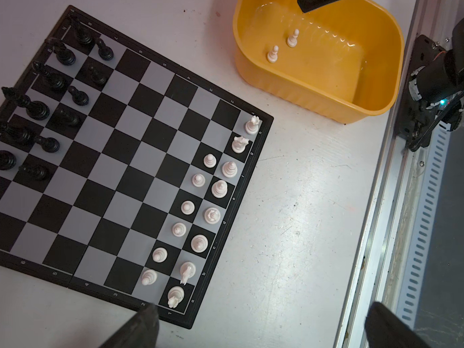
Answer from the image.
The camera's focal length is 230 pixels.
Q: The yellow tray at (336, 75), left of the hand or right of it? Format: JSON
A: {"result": "right"}
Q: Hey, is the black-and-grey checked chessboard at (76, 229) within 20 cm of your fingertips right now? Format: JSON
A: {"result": false}
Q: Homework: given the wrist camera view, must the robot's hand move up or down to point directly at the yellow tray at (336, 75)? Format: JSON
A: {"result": "up"}
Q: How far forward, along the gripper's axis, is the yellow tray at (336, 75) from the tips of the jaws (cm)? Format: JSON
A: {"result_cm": 35.1}
